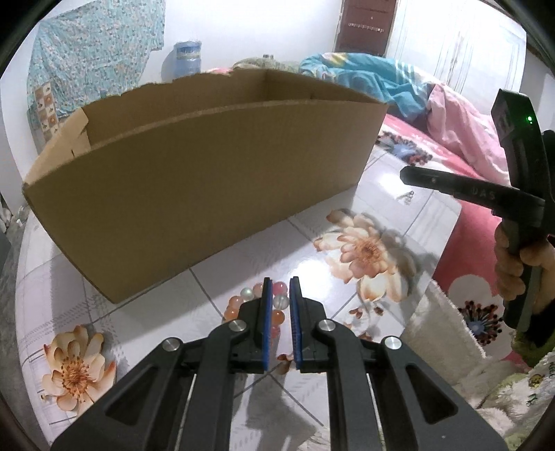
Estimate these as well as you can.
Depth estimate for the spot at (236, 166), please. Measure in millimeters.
Close to 119 millimeters.
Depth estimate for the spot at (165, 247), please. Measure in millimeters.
Close to 126 millimeters.
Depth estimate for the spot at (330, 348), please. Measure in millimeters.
Close to 69 millimeters.
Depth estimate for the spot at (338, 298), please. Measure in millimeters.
Close to 154 millimeters.
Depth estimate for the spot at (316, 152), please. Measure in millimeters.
Close to 158 millimeters.
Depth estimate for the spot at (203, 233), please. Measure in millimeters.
Close to 143 millimeters.
